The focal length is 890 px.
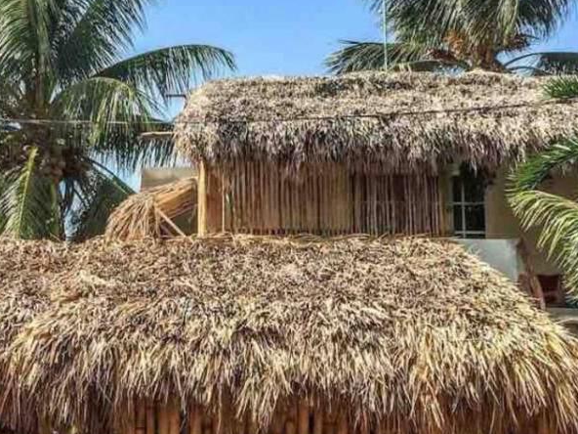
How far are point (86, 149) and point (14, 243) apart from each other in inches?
293

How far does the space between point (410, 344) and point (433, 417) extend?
54 cm

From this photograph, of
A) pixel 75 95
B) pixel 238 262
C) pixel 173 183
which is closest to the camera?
pixel 238 262

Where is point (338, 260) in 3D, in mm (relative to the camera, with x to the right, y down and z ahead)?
(413, 368, 7464)

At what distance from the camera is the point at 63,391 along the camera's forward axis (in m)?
5.82

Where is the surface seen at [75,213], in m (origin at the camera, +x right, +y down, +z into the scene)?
(-3.85, -0.06, 15.93)

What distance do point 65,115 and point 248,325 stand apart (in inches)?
380

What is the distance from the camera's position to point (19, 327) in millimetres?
6178

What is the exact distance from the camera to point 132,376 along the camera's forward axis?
5771 mm

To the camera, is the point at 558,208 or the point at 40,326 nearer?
the point at 40,326

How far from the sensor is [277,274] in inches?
279

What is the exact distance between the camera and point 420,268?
723cm

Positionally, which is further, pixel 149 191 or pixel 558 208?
pixel 149 191

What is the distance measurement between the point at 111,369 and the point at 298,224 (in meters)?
4.57

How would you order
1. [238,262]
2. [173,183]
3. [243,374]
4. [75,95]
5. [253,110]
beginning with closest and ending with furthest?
[243,374] → [238,262] → [253,110] → [173,183] → [75,95]

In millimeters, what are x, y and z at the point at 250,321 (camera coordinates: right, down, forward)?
(-269, 725, 6144)

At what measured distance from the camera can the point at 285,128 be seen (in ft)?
32.4

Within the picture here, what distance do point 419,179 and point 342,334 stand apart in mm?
4564

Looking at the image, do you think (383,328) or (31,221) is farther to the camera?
(31,221)

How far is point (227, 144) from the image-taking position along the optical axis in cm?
981

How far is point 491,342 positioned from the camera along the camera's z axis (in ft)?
19.1

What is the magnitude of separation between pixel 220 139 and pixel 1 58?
6.41 meters

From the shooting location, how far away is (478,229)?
37.0 ft
